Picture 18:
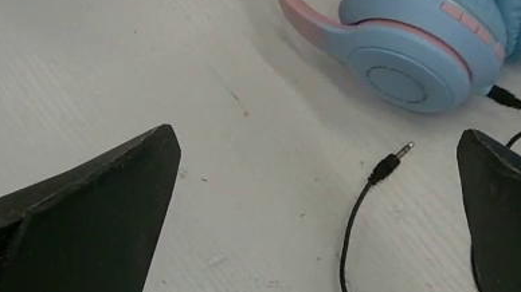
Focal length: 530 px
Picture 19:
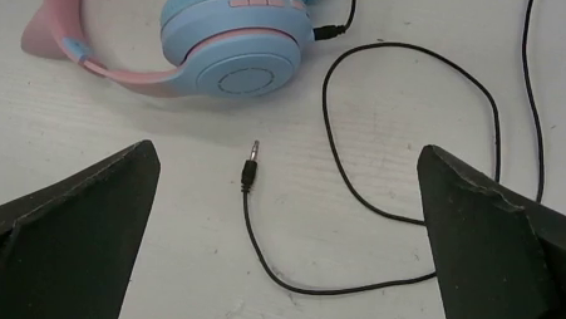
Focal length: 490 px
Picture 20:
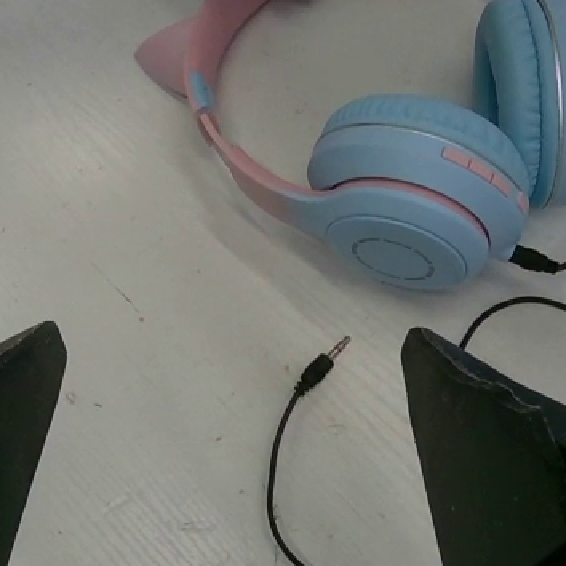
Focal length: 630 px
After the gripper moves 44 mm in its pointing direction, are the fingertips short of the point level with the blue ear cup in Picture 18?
Yes.
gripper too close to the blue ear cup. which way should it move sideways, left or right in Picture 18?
Left.
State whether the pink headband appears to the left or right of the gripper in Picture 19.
Left.
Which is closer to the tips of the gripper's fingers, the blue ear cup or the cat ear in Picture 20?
The blue ear cup.
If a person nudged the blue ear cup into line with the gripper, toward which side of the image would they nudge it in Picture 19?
Right.
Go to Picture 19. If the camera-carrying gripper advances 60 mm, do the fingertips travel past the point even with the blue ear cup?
No.
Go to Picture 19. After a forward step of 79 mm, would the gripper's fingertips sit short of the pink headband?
Yes.
